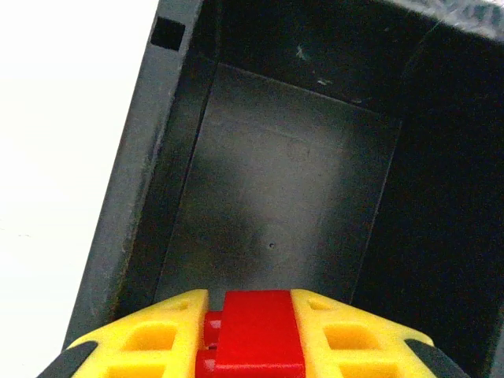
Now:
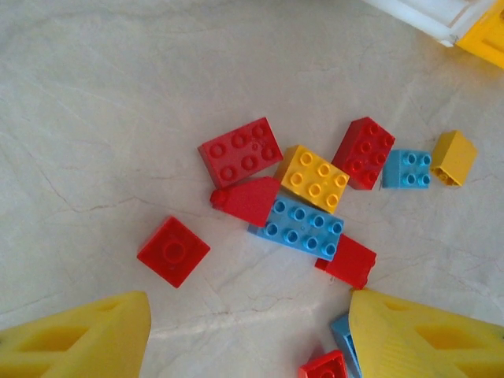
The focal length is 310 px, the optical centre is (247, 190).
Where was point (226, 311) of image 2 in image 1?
out of view
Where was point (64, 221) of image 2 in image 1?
out of view
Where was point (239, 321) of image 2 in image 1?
out of view
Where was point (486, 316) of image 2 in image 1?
out of view
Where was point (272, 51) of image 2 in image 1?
out of view
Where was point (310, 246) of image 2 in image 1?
out of view
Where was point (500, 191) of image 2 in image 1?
out of view
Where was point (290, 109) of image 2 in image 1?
out of view
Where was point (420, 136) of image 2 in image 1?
out of view
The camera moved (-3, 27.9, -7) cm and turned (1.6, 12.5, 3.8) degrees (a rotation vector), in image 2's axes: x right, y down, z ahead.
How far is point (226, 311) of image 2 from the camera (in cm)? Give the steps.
Match in image 1: out of view, so can't triangulate
Depth by eye: about 22.0 cm
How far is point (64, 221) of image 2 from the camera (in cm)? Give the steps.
Match in image 1: out of view, so can't triangulate
Depth by eye: about 18.7 cm
